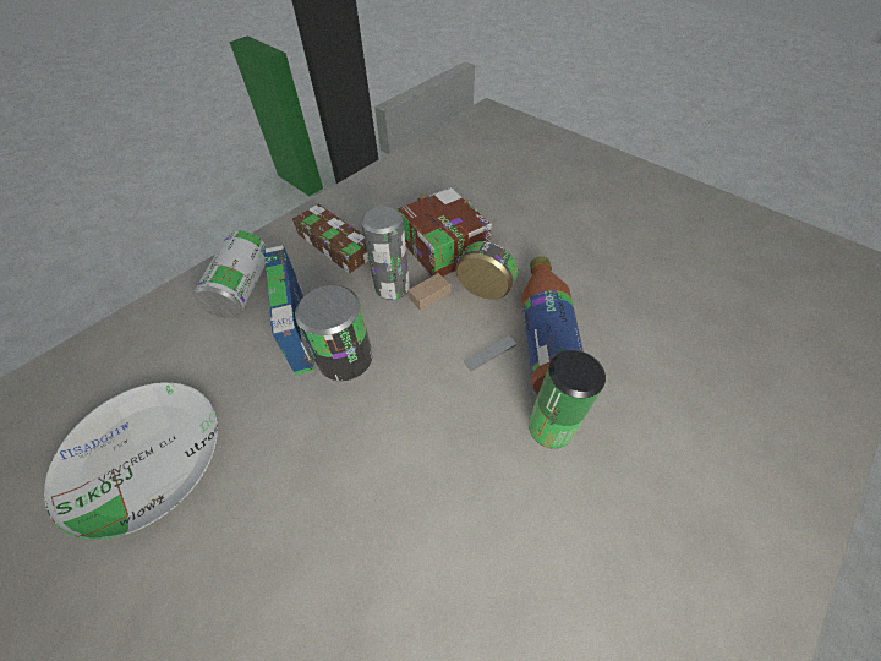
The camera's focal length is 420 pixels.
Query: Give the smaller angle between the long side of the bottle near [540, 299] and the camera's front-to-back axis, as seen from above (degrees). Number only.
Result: 2
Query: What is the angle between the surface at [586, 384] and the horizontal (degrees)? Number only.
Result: 2
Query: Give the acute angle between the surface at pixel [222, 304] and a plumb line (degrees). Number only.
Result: 0
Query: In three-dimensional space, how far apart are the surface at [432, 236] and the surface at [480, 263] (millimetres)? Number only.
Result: 92
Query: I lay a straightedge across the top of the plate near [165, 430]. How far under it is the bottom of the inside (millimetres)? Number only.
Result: 15
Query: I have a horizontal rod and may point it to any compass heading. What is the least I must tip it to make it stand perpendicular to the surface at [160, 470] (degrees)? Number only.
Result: 90
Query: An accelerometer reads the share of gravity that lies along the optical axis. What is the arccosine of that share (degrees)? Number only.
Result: 37
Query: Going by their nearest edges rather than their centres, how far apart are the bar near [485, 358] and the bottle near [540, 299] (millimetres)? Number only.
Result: 17
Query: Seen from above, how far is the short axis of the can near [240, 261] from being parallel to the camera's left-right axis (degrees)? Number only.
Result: 7
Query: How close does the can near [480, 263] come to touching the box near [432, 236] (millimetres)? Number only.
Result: 17
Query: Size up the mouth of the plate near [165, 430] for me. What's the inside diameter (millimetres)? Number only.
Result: 177
